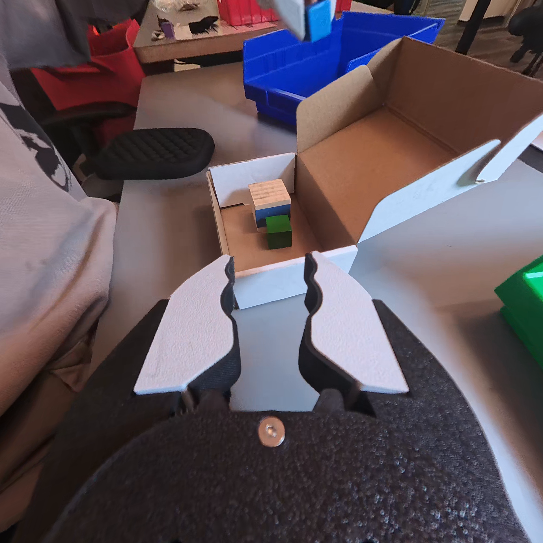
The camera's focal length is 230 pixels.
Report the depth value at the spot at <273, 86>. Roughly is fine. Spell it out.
four hundred fifty-seven millimetres
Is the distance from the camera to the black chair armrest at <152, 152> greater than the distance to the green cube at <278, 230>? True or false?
true
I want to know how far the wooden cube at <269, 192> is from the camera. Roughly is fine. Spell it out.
two hundred forty-eight millimetres
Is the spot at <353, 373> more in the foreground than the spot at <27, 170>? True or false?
true
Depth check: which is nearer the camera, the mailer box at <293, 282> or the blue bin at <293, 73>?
the mailer box
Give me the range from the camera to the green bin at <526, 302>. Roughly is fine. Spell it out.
one hundred sixty millimetres
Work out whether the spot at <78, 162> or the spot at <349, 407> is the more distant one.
the spot at <78, 162>
